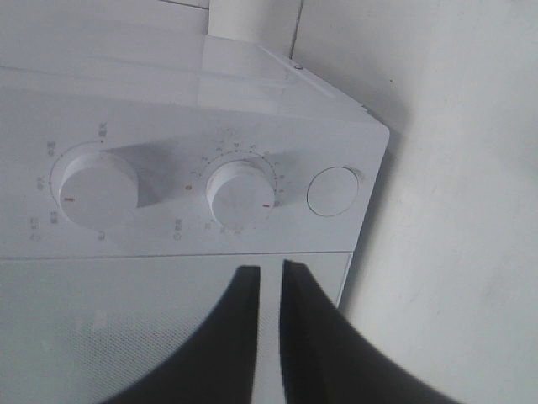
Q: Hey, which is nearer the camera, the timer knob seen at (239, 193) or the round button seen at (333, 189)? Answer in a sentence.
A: Looking at the timer knob seen at (239, 193) and the round button seen at (333, 189), what sits nearer the lens is the timer knob.
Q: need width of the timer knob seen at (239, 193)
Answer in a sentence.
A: From the image, the width of the timer knob seen at (239, 193) is estimated at 1.4 inches.
